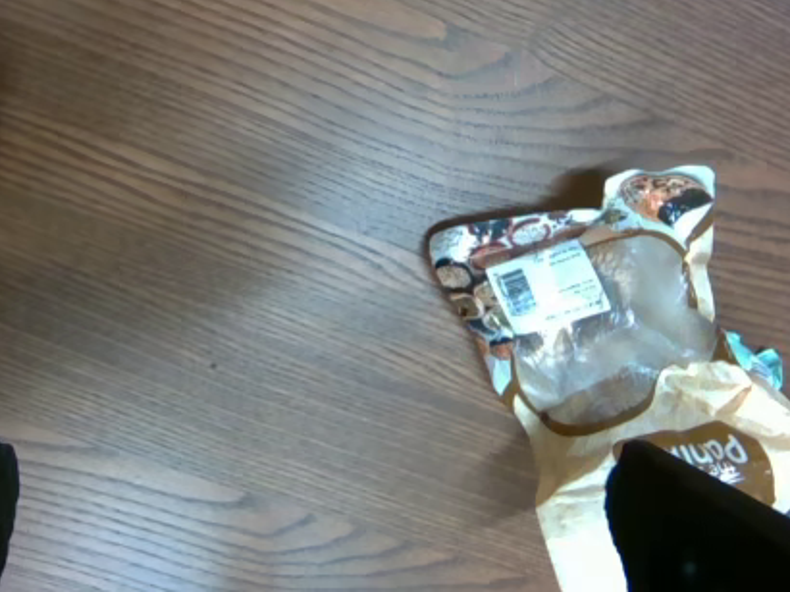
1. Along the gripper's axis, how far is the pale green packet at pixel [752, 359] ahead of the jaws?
21.7 centimetres
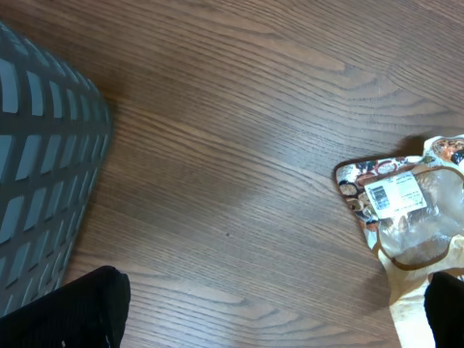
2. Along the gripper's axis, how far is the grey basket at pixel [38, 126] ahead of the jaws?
8.7 centimetres
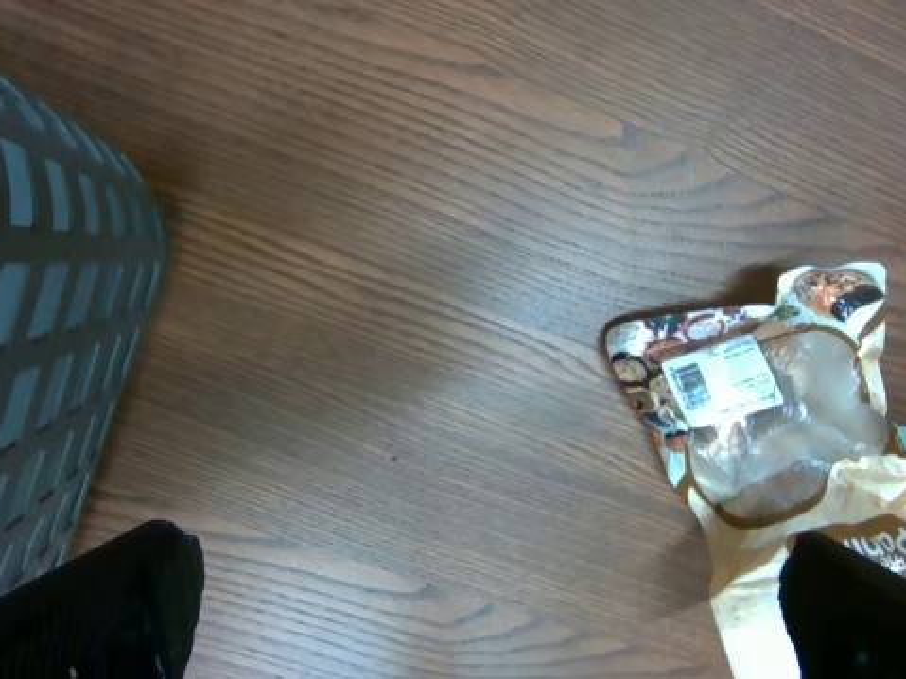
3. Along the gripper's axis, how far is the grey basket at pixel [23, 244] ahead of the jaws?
8.7 centimetres
